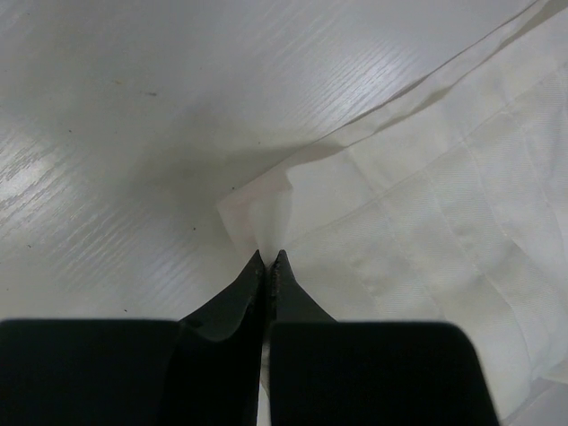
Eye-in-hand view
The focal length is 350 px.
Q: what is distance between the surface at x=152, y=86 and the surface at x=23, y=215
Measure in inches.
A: approx. 2.9 inches
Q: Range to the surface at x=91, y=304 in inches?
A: approx. 6.6 inches
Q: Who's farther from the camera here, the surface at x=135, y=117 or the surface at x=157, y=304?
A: the surface at x=157, y=304
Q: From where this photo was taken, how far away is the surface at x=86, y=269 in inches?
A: approx. 6.3 inches
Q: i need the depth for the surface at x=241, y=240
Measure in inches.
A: approx. 7.3 inches
